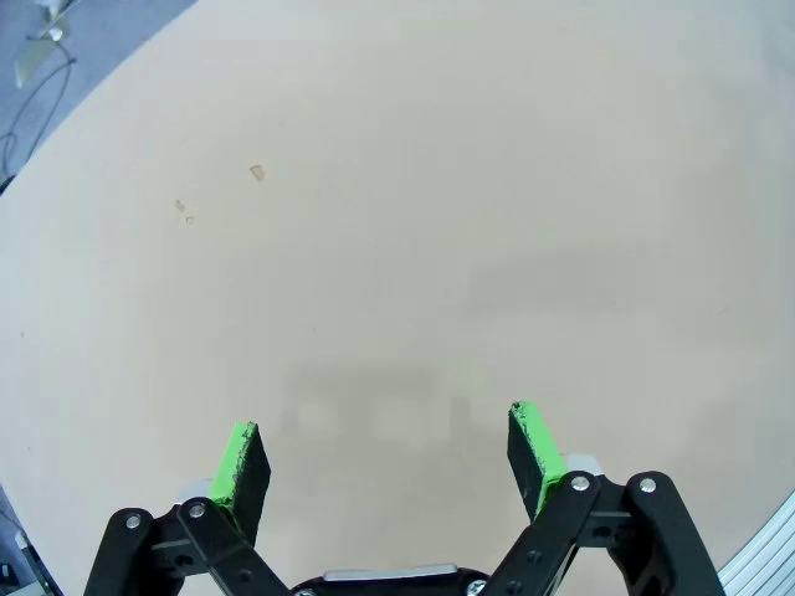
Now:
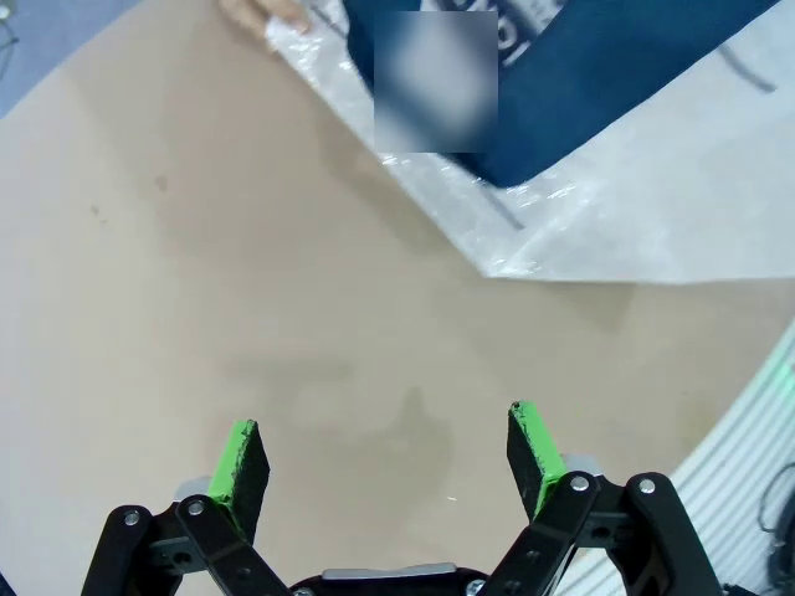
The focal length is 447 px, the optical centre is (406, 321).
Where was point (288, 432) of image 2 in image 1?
[412, 446]
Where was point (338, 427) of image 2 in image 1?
[470, 439]
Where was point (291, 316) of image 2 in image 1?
[415, 312]
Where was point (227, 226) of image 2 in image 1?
[337, 212]
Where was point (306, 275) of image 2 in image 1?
[430, 265]
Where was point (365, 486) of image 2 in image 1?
[498, 505]
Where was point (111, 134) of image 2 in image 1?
[194, 119]
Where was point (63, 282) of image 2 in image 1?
[143, 279]
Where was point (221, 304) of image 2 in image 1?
[332, 300]
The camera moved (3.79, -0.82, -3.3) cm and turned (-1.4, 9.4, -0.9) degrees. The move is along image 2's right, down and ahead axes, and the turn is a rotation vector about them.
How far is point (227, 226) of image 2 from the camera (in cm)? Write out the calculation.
Match in image 1: (337, 212)
Lens distortion: too large to triangulate
Depth by eye ~ 28.2 cm
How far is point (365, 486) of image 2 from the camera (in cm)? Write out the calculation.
Match in image 1: (498, 505)
Lens distortion: too large to triangulate
Depth by eye ~ 28.0 cm
